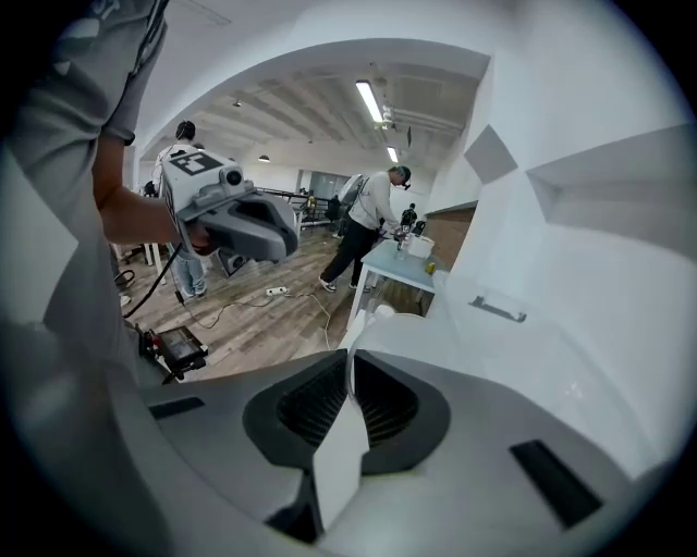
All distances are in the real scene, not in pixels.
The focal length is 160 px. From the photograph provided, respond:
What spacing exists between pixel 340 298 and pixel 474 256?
1564mm

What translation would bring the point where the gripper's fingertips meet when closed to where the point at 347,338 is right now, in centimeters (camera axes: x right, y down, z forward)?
(0.4, 14.7, 39.7)

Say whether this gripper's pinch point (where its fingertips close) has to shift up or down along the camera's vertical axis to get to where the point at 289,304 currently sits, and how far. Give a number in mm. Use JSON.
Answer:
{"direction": "down", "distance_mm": 244}

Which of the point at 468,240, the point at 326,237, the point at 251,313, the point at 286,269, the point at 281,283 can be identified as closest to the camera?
the point at 468,240

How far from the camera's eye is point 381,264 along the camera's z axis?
124.0 centimetres

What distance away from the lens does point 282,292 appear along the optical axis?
1809mm

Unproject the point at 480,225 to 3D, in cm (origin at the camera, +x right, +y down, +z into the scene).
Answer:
(66.9, -25.8, 67.7)

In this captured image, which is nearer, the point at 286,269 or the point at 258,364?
the point at 258,364

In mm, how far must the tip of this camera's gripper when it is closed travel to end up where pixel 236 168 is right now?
225

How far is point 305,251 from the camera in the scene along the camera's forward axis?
3145 mm

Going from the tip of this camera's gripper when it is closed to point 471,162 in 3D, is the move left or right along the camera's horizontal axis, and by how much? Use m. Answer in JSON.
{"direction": "right", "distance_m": 0.691}

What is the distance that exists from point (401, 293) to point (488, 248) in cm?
193.1

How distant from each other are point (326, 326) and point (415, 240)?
128.7cm

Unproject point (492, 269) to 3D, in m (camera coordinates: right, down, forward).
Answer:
(0.569, -0.029, 0.523)

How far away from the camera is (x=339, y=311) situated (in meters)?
1.797

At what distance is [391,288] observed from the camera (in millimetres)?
2486

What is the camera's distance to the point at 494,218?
1.789ft

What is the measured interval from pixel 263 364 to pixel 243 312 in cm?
61.1

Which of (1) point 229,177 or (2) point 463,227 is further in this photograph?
(2) point 463,227

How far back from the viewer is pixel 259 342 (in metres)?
1.181

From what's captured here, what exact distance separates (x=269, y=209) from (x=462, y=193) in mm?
1830

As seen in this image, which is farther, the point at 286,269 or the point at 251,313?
the point at 286,269

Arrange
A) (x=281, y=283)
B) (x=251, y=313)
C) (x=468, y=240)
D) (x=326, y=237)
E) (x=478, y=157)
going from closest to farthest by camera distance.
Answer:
(x=478, y=157), (x=468, y=240), (x=251, y=313), (x=281, y=283), (x=326, y=237)

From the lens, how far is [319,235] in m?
4.456

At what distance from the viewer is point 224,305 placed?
1.390m

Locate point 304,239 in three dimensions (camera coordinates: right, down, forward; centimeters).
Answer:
(-106.6, -88.5, 380.6)

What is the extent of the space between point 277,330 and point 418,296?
6.561ft
